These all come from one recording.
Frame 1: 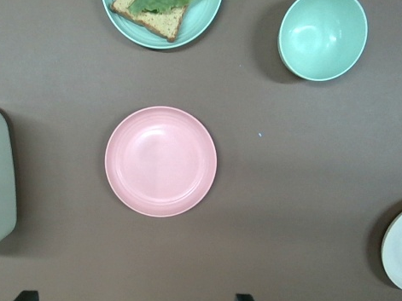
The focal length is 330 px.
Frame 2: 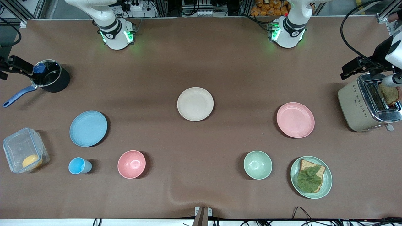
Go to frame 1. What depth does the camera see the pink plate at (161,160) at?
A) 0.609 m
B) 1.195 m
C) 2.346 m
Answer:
A
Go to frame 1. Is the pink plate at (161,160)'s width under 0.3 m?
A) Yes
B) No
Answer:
A
